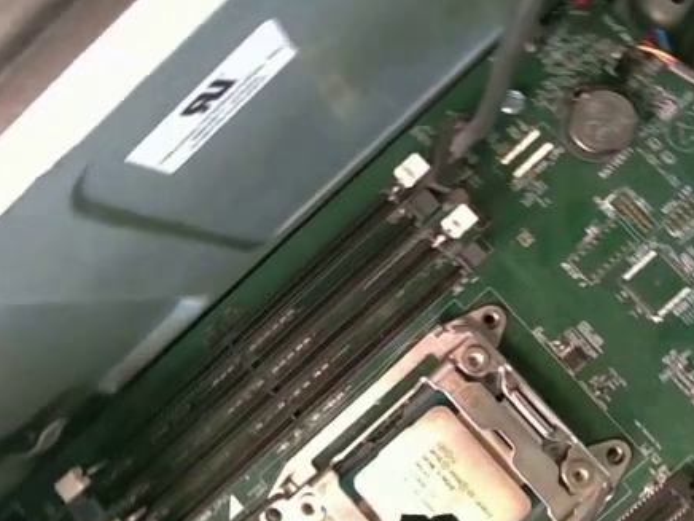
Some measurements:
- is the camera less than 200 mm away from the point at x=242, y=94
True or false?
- True.
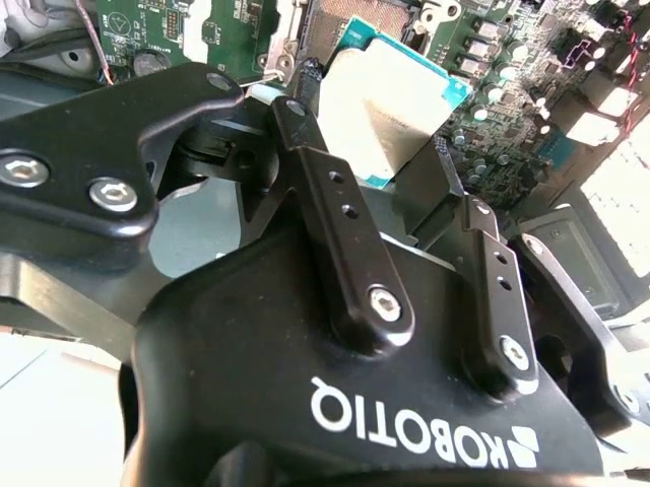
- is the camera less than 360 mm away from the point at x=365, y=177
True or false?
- True.
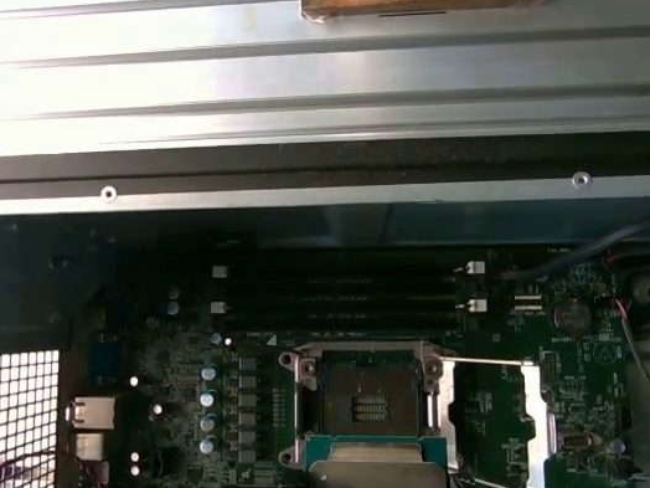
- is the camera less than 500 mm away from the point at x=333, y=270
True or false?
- True.
